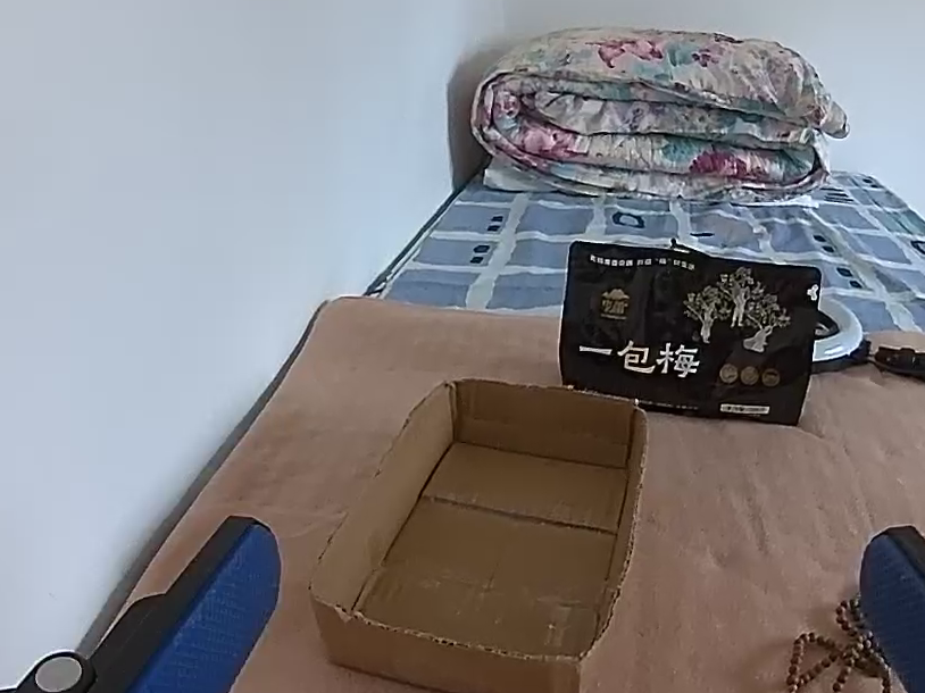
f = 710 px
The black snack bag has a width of 14.5 centimeters.
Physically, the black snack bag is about 23.1 centimeters in length.
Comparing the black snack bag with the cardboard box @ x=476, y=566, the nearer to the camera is the cardboard box.
